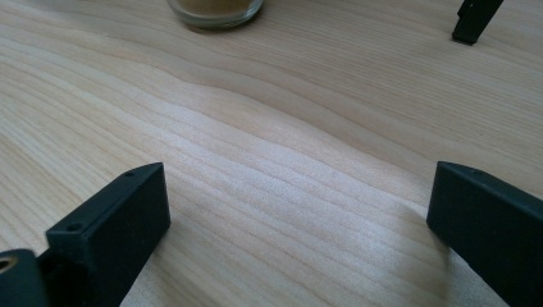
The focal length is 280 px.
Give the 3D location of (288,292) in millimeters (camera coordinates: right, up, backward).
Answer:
(5, -40, -79)

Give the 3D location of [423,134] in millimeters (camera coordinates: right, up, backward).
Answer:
(62, 7, -113)

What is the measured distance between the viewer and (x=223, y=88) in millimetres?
127

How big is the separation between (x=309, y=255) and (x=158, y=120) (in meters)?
0.080

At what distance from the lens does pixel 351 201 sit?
0.096m

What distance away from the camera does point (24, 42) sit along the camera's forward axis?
0.145 metres

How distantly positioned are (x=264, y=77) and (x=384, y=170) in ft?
0.225

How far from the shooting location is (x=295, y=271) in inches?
3.23

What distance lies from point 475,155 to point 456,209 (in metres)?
0.050

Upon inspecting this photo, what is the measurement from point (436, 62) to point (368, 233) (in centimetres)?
10.4

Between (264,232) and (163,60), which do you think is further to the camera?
(163,60)

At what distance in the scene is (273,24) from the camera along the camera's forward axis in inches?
6.26

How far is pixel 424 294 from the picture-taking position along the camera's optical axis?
3.11 inches

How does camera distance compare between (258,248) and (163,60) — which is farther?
(163,60)

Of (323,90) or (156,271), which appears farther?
(323,90)

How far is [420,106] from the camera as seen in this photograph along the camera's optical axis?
123 millimetres

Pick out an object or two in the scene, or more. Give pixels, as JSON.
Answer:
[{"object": "small jar", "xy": [214, 9]}]

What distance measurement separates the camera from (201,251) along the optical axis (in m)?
0.085
